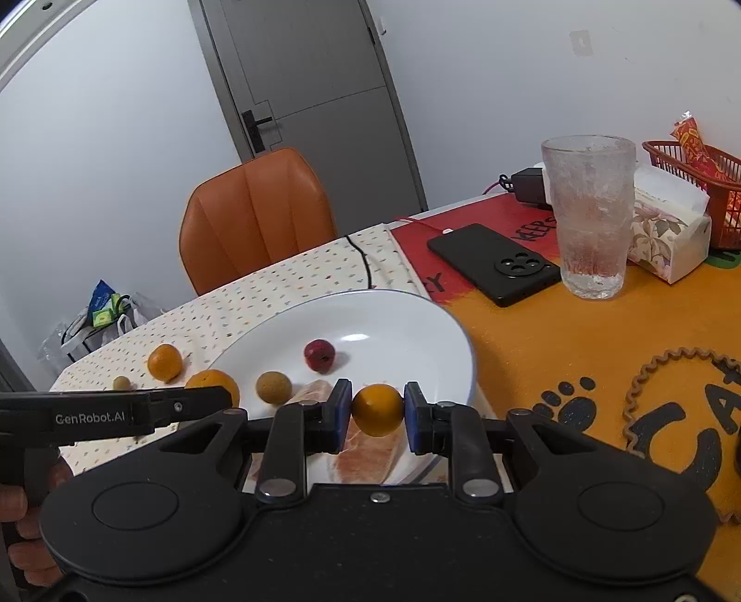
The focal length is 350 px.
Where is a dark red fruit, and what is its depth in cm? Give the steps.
Location: (320, 352)
Opposite edges: (313, 370), (324, 340)
Size in the image = √((324 − 313)² + (370 − 340)²) = 32 px
True size ≈ 2.5 cm
Distance from the camera = focal length × true size / size in the image = 350 × 2.5 / 32 = 27.3 cm
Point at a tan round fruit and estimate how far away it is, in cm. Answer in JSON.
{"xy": [273, 387], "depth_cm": 24.2}
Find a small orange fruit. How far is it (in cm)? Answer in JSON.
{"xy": [207, 377], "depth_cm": 20.8}
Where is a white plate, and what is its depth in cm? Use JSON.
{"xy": [394, 337], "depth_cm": 26.1}
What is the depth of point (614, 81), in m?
0.43
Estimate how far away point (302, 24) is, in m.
1.33
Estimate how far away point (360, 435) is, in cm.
18.7
